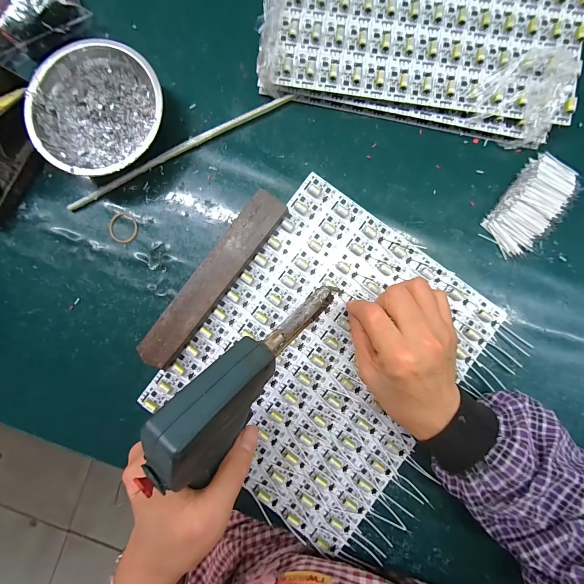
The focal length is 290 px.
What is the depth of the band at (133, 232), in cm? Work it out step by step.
Endpoints: (123, 212), (123, 244)
True span ≈ 3.3 cm
Span in the image = 244 - 212 = 32 px
Depth = focal length × true span / span in the image = 290 × 3.3 / 32 = 29.9 cm
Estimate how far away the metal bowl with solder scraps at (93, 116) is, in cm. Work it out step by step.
Endpoints: (23, 109), (163, 109)
True span ≈ 13.7 cm
Span in the image = 163 - 23 = 140 px
Depth = focal length × true span / span in the image = 290 × 13.7 / 140 = 28.4 cm
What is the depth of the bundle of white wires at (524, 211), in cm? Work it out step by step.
Endpoints: (569, 167), (502, 255)
True span ≈ 11.0 cm
Span in the image = √((569 - 502)² + (255 - 167)²) = 111 px
Depth = focal length × true span / span in the image = 290 × 11.0 / 111 = 28.7 cm
